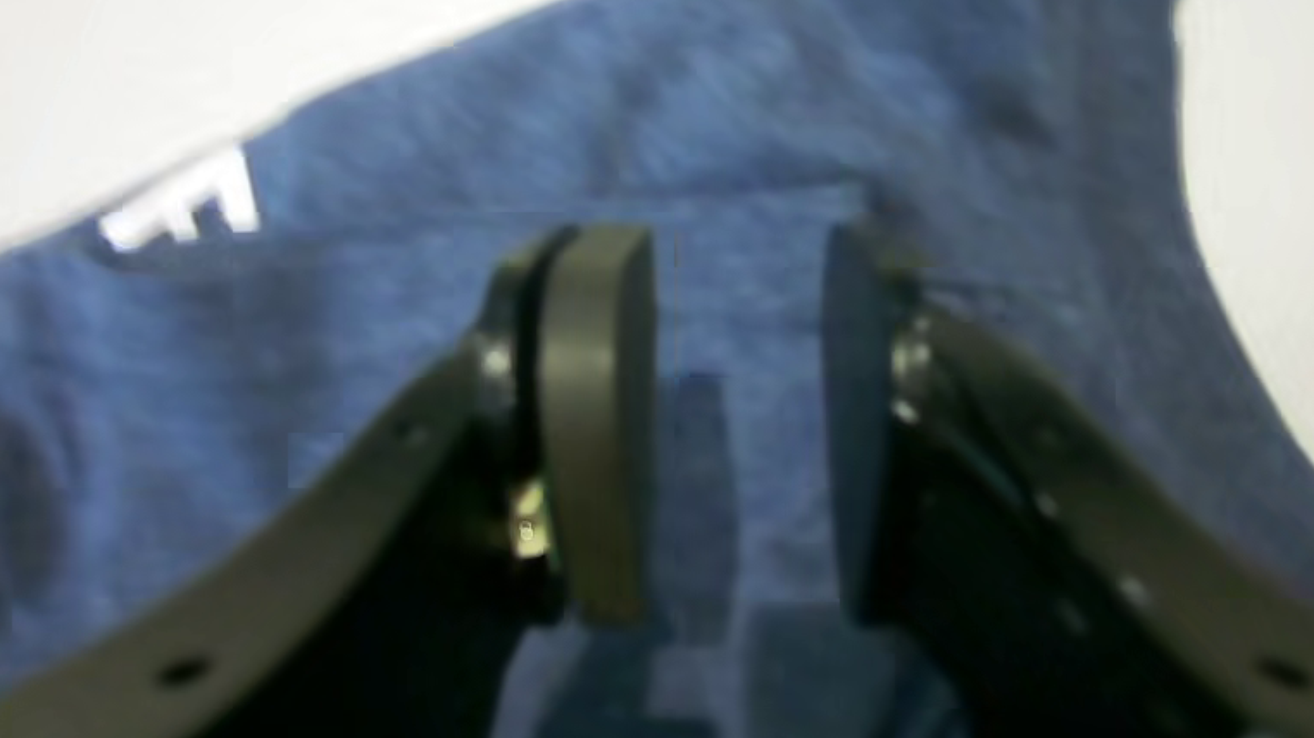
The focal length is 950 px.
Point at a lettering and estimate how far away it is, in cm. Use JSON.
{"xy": [181, 202], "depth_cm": 17.4}
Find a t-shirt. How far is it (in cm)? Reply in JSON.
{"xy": [890, 62], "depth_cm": 16.7}
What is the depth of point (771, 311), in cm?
15.5
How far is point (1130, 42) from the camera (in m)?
0.168
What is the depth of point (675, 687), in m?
0.150
